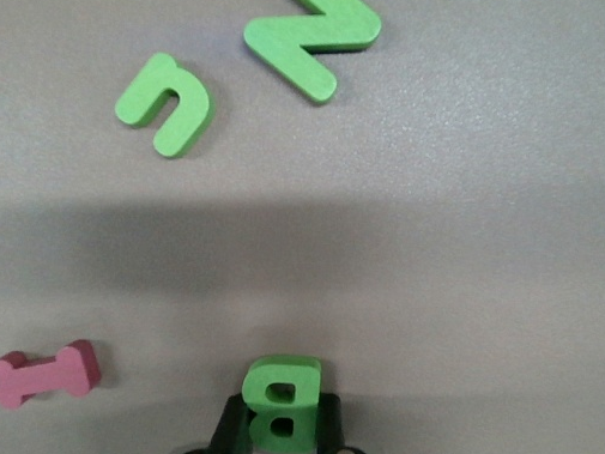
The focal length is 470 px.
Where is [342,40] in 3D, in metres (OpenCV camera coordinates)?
(0.011, -0.053, 0.134)

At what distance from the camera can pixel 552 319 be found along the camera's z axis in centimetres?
14.5

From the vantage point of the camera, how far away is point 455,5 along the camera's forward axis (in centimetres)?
13.7

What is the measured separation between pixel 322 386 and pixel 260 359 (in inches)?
0.89

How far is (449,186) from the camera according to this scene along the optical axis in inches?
5.61

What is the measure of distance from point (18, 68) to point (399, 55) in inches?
4.55

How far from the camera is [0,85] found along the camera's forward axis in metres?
0.146

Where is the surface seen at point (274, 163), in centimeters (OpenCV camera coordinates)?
(-0.8, -1.9, 14.5)

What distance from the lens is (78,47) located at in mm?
144

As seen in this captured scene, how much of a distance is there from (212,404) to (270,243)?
0.058 m

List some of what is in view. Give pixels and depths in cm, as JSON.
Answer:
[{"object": "pink letter", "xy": [44, 374], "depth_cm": 14.5}]

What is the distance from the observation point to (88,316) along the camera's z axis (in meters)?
0.152

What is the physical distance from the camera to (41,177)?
14.8cm

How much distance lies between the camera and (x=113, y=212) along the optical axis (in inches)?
5.83

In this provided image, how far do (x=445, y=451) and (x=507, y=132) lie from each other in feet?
0.347
